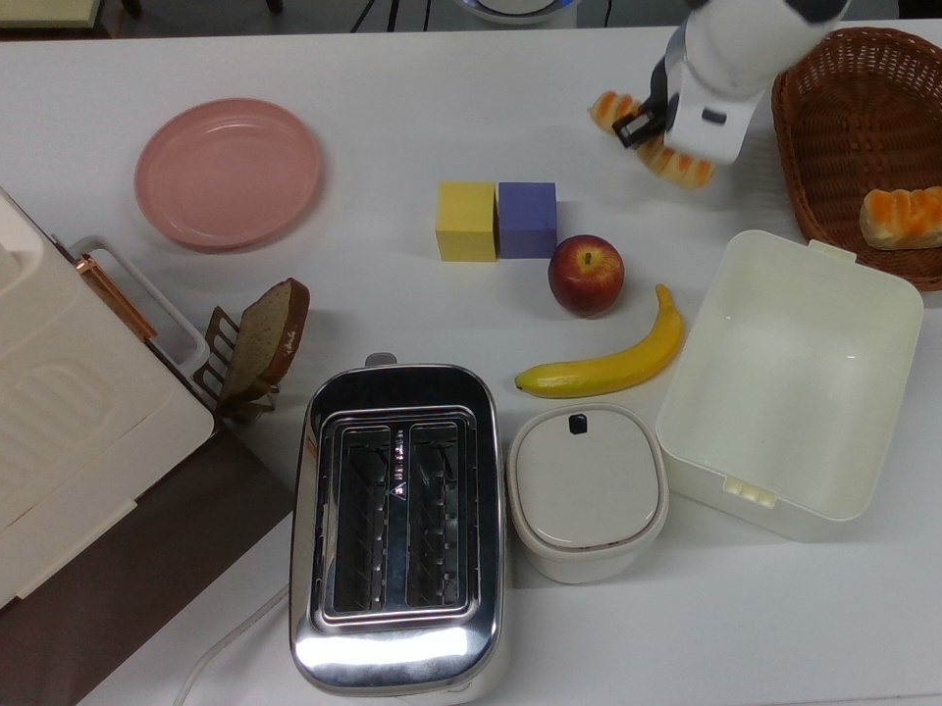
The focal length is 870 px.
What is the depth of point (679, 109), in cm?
72.6
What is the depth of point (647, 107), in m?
0.822
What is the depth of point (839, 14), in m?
0.618
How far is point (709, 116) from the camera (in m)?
0.730
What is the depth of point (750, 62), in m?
0.662
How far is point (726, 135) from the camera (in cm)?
73.6
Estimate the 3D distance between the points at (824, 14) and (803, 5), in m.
0.020
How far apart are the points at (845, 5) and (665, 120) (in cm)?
22.3
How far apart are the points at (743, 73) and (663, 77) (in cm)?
11.0
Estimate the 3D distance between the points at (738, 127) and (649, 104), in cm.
11.3
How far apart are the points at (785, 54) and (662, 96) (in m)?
0.164
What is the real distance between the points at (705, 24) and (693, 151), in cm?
10.4
